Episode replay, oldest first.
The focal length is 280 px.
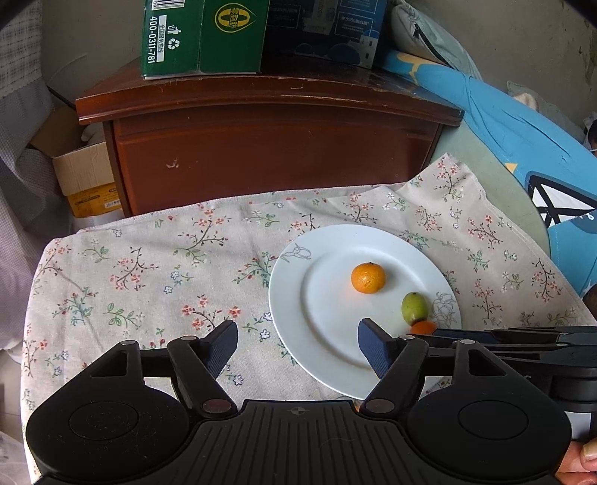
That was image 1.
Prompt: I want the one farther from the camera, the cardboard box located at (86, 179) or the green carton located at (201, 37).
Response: The cardboard box

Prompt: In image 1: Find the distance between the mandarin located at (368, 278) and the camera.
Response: 263 mm

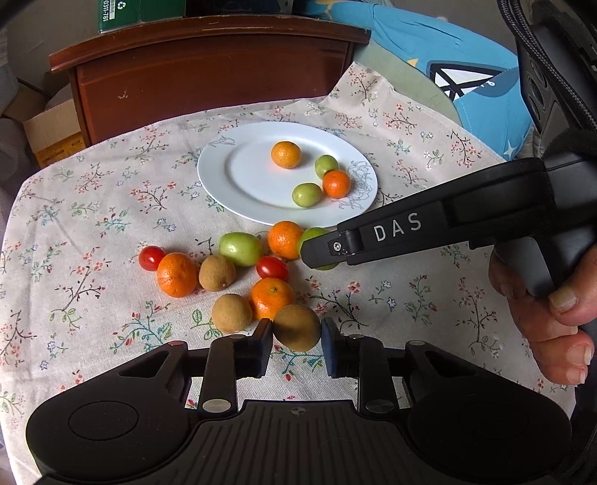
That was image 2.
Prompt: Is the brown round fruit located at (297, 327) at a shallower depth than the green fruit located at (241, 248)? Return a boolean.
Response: True

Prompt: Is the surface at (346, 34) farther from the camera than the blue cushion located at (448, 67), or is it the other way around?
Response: The surface at (346, 34)

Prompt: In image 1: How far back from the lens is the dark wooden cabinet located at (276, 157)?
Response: 314 mm

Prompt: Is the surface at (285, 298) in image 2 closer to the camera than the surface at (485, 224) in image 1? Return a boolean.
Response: True

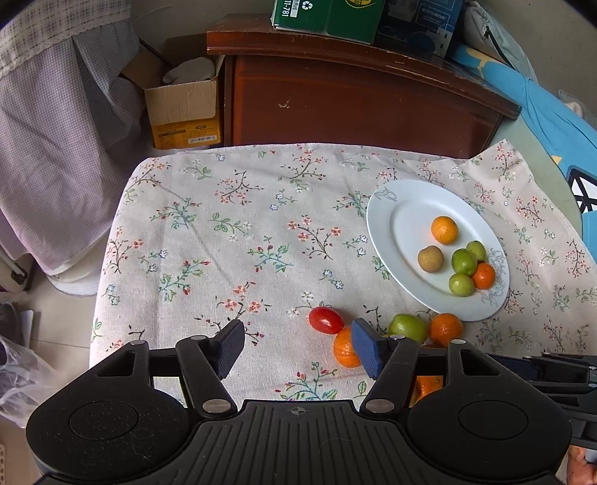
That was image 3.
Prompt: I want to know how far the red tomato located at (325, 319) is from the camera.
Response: 211 mm

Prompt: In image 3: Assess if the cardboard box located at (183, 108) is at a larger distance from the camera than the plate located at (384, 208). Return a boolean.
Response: True

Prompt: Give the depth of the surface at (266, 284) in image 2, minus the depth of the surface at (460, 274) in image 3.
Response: -63 mm

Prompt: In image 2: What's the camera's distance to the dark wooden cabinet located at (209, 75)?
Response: 321 mm

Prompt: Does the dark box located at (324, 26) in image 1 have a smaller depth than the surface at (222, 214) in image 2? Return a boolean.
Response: False

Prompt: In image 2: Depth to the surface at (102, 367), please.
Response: 150 mm

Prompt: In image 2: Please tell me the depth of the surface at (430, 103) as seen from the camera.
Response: 327 mm

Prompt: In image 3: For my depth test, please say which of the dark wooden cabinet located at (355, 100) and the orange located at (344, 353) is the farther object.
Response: The dark wooden cabinet

